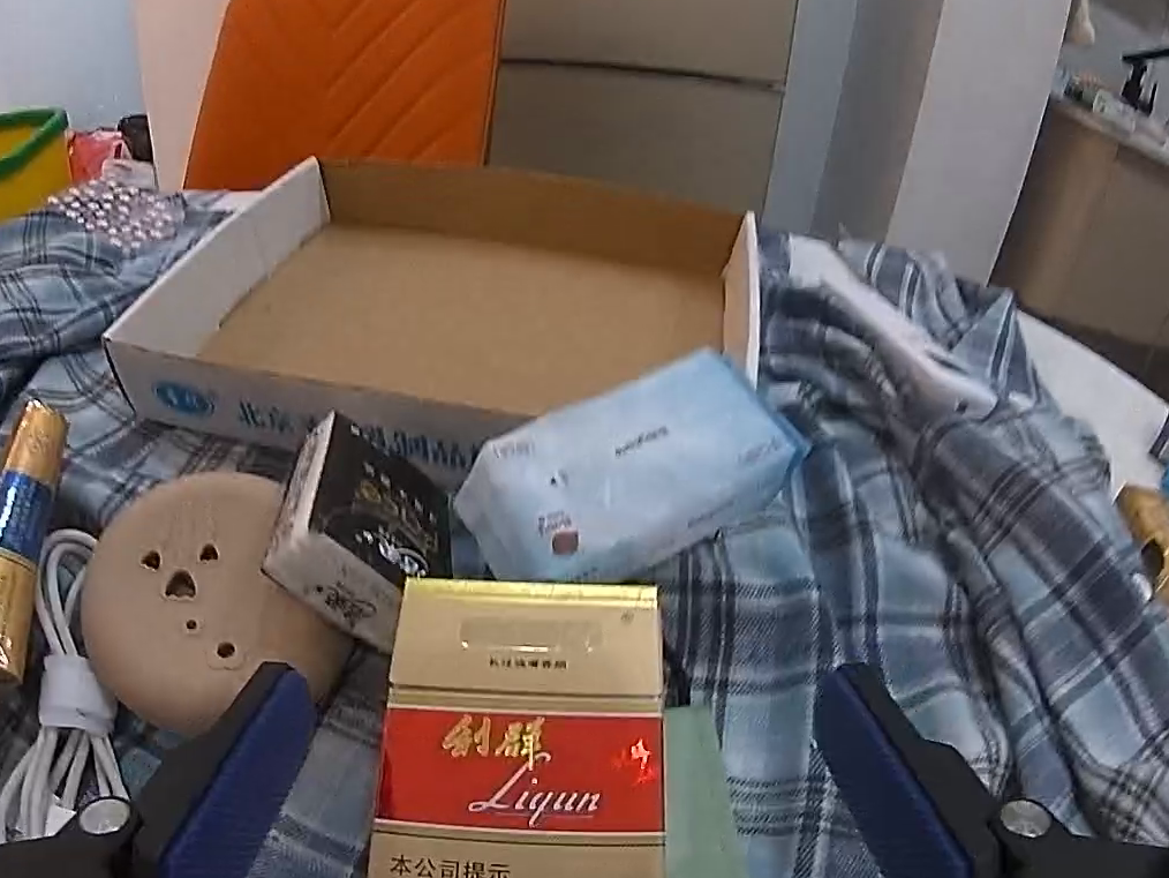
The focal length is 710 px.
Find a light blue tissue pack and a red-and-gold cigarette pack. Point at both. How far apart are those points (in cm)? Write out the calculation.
Light blue tissue pack: at (633, 482), depth ≈ 16.8 cm
Red-and-gold cigarette pack: at (523, 782), depth ≈ 12.4 cm
Difference in the image plane ≈ 6.1 cm
Depth difference = 16.8 - 12.4 = 4.4 cm
Total distance = √(difference in the image plane² + depth difference²) = √(6.1² + 4.4²) = 7.5 cm
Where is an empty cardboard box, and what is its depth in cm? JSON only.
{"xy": [449, 307], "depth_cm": 31.6}
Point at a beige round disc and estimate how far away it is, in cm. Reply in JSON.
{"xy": [183, 598], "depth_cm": 17.0}
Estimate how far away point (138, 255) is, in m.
0.35
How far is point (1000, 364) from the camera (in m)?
0.30
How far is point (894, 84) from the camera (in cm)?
103.0
